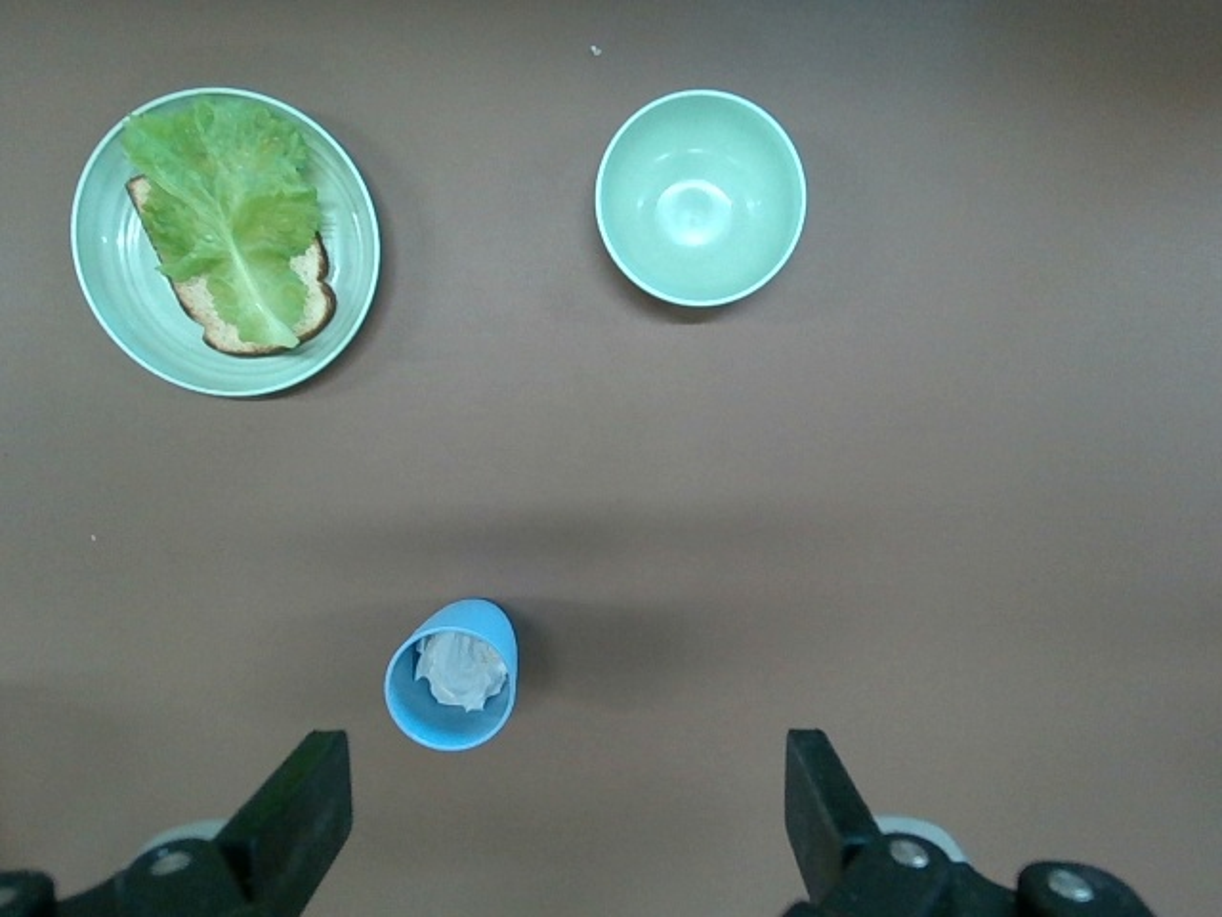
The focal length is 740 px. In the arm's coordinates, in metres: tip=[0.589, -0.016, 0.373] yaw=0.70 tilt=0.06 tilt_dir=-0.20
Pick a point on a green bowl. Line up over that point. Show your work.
Green bowl: at (701, 182)
Spot straight below the gripper: (582, 480)
Gap right in the image: about 0.087 m
Gap up in the image: about 0.206 m
Image right, in the arm's axes = (cos(yaw), sin(yaw)) = (cos(0.70), sin(0.70)) = (0.765, 0.644)
Image up, in the arm's axes = (-sin(yaw), cos(yaw)) = (-0.644, 0.765)
Move = gap right * image right + gap up * image up = 0.087 * (0.765, 0.644) + 0.206 * (-0.644, 0.765) = (-0.066, 0.214) m
Goal = tip + move = (0.589, -0.016) + (-0.066, 0.214) = (0.523, 0.198) m
Length of the move = sqrt((-0.066)^2 + 0.214^2) = 0.224 m
Lined up before moving (within 0.02 m)? 0.224 >= 0.02, so no
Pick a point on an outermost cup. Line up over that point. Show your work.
Outermost cup: at (443, 726)
Spot straight below the gripper: (582, 480)
Gap right in the image: about -0.093 m
Gap up in the image: about -0.146 m
Image right, in the arm's axes = (cos(yaw), sin(yaw)) = (cos(0.70), sin(0.70)) = (0.765, 0.644)
Image up, in the arm's axes = (-sin(yaw), cos(yaw)) = (-0.644, 0.765)
Move = gap right * image right + gap up * image up = -0.093 * (0.765, 0.644) + (-0.146) * (-0.644, 0.765) = (0.023, -0.172) m
Goal = tip + move = (0.589, -0.016) + (0.023, -0.172) = (0.612, -0.188) m
Length of the move = sqrt(0.023^2 + (-0.172)^2) = 0.174 m
Lined up before moving (within 0.02 m)? 0.174 >= 0.02, so no
